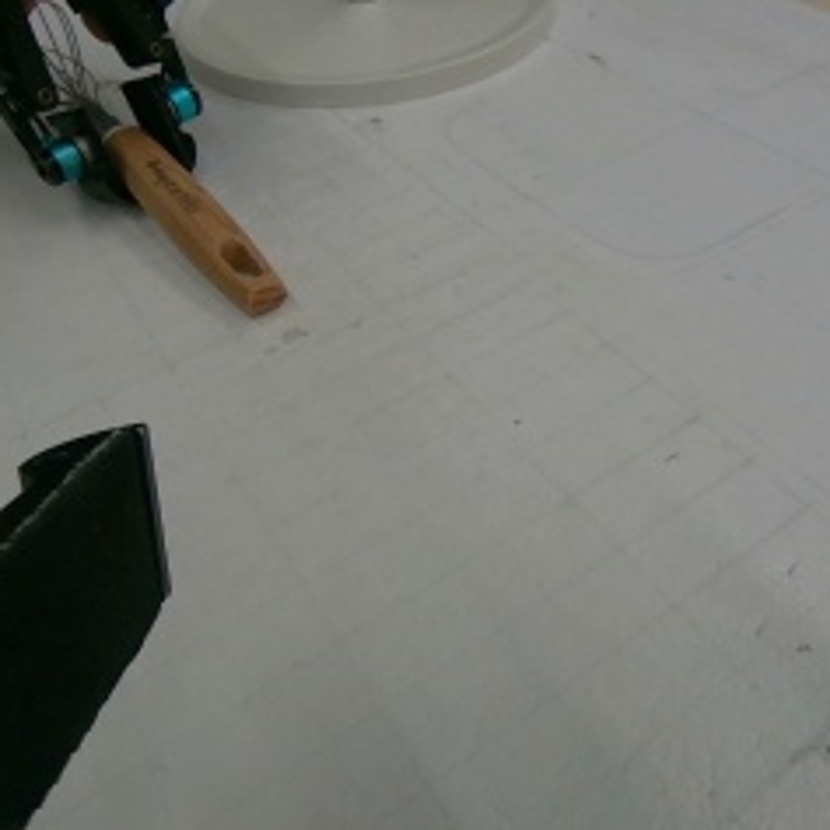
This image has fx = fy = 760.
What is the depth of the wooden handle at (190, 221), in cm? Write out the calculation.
Real size ~ 2.1 cm
Opposite edges: (172, 239), (213, 201)
Size in pixels = sqrt((213 - 172)**2 + (239 - 201)**2) = 56 px
Depth = focal length * real size / size in pixels = 760 * 2.1 / 56 = 28.5 cm
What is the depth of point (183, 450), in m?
0.227
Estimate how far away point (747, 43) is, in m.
0.378
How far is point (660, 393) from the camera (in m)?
0.227
